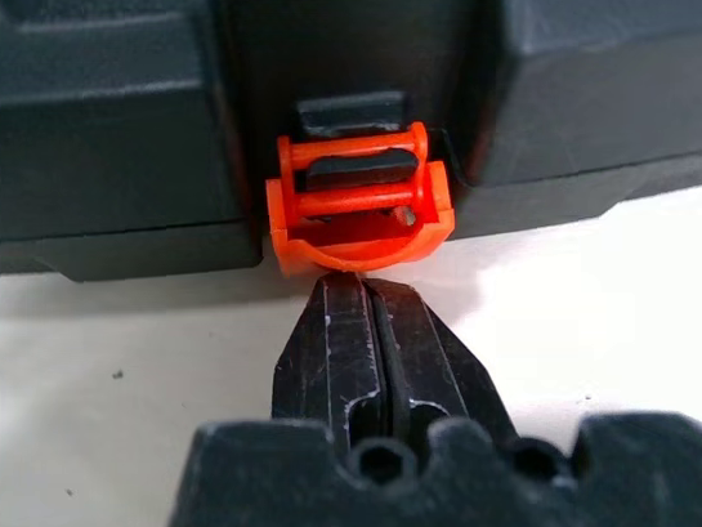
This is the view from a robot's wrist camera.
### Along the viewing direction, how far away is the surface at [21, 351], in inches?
Roughly 3.9 inches.

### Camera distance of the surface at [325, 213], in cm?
It's about 8.2 centimetres away.

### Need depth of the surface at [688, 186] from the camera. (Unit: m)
0.113 metres or so.

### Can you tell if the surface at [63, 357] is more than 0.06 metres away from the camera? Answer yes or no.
yes

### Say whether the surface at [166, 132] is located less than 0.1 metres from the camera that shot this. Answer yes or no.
yes

